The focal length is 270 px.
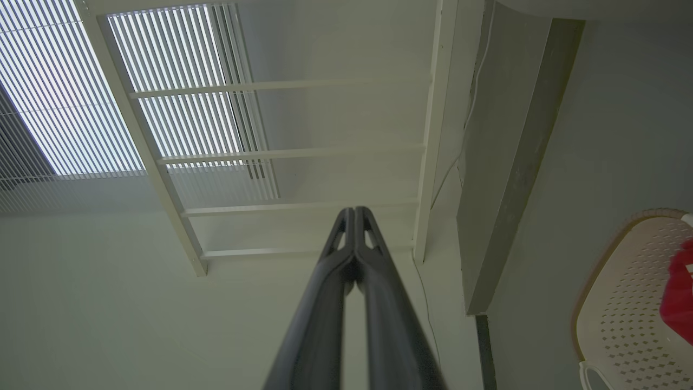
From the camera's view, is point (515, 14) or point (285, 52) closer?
point (515, 14)

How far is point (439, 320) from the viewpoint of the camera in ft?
3.202

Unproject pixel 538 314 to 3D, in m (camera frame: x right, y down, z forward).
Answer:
(0.511, 0.324, 0.690)

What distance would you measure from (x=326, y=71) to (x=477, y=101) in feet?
1.640

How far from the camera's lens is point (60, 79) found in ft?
2.968

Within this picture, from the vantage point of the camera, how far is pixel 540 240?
67.8 cm

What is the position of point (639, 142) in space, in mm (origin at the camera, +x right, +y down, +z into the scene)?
(485, -85, 417)

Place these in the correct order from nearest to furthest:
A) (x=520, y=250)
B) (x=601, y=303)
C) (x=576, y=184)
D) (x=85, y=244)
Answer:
(x=601, y=303) < (x=576, y=184) < (x=520, y=250) < (x=85, y=244)

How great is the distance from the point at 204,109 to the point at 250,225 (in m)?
0.468

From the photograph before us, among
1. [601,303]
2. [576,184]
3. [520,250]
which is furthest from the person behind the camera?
[520,250]

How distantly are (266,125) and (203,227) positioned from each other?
19.15 inches

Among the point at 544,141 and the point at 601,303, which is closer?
the point at 601,303

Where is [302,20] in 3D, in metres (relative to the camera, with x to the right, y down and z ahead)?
(-0.139, -0.537, 0.815)

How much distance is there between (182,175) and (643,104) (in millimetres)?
1310

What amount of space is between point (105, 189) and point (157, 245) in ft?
1.202

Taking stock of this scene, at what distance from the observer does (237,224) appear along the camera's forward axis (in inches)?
42.00

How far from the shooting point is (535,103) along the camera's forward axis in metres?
0.583

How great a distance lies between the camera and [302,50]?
2.813 feet

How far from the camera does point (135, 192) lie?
1.137m

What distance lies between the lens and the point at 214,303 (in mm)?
1009

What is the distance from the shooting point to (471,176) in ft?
2.961

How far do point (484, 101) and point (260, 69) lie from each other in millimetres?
719

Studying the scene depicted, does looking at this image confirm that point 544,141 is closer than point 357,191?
Yes
